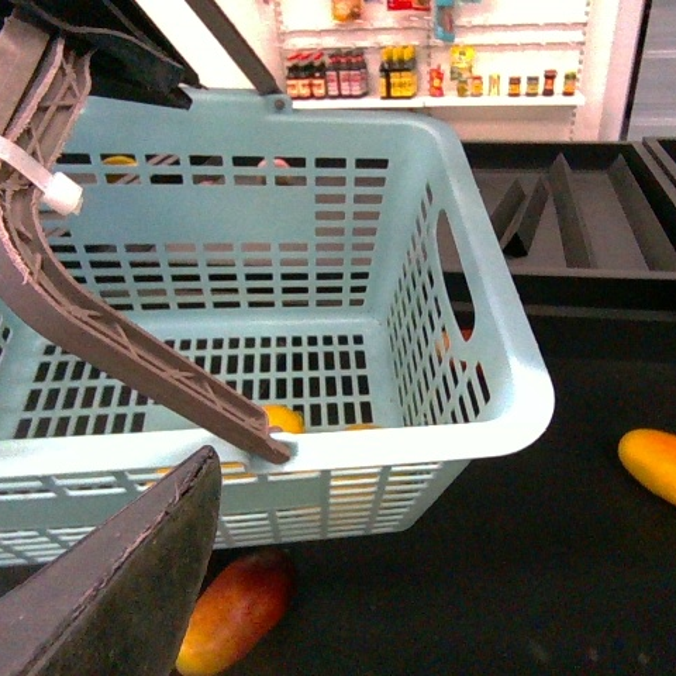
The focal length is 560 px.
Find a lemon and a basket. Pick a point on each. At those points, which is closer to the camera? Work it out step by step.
Lemon: at (655, 457), depth ~ 58.0 cm
Basket: at (293, 278), depth ~ 50.2 cm
Depths: 50.2 < 58.0
Closer: basket
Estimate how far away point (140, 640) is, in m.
0.075
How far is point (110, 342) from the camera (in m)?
0.157
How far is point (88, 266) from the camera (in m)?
0.452
